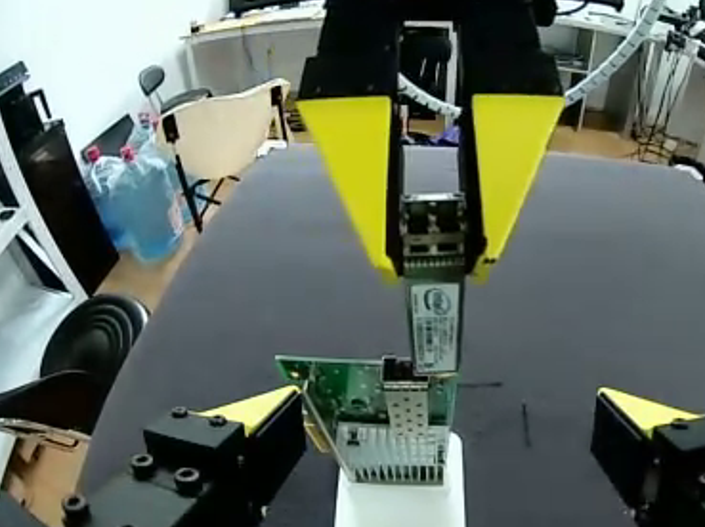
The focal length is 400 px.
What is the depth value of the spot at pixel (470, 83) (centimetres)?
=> 11.1 centimetres.
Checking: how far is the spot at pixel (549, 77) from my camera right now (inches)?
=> 4.2 inches.
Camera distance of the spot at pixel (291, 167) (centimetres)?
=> Its depth is about 55.2 centimetres.
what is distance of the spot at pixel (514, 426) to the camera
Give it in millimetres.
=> The camera is 250 millimetres from the spot at pixel (514, 426).
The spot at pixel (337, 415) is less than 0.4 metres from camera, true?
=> Yes.
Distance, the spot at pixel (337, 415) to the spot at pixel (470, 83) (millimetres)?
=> That's roughly 139 millimetres.
